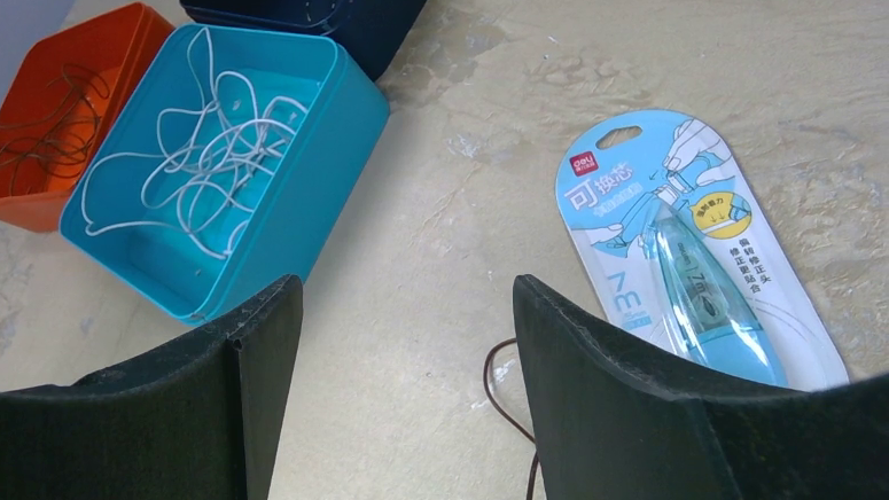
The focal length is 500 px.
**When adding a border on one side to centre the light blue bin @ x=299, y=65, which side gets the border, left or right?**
Left

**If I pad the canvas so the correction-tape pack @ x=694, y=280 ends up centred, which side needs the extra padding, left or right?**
Right

